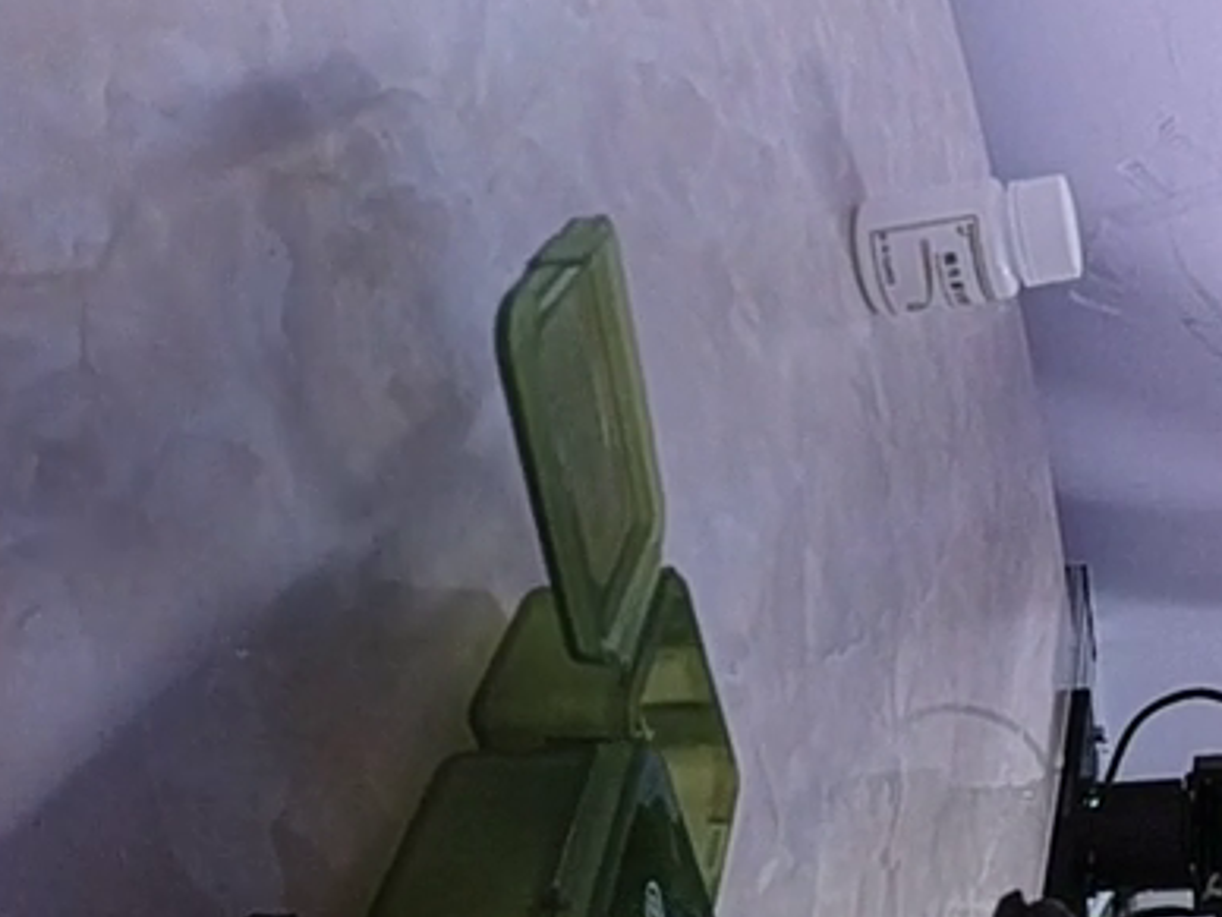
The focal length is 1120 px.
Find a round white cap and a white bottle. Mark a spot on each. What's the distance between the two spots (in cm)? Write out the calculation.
Round white cap: pixel (1044, 203), depth ≈ 27.7 cm
White bottle: pixel (987, 241), depth ≈ 28.1 cm
Difference in the image plane ≈ 1.8 cm
Depth difference = 28.1 - 27.7 = 0.4 cm
Distance = √(difference in the image plane² + depth difference²) = √(1.8² + 0.4²) = 1.8 cm
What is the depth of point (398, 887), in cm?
10.1
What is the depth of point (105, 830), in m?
0.083
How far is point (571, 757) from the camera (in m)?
0.108
